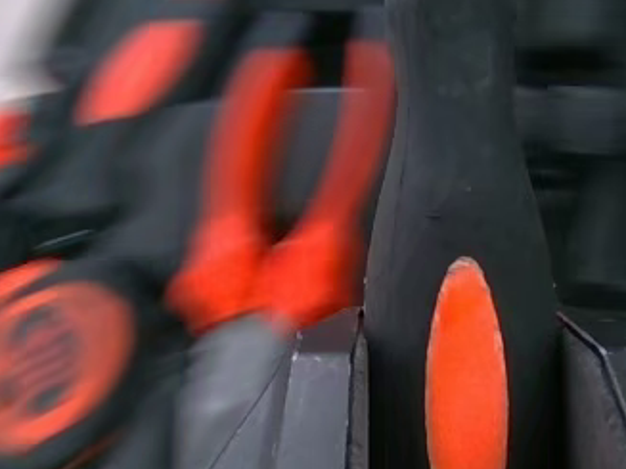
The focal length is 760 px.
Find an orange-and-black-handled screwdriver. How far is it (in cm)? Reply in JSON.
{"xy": [456, 311], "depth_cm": 7.8}
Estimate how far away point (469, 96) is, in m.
0.087
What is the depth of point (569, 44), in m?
0.207
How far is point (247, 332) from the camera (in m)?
0.196
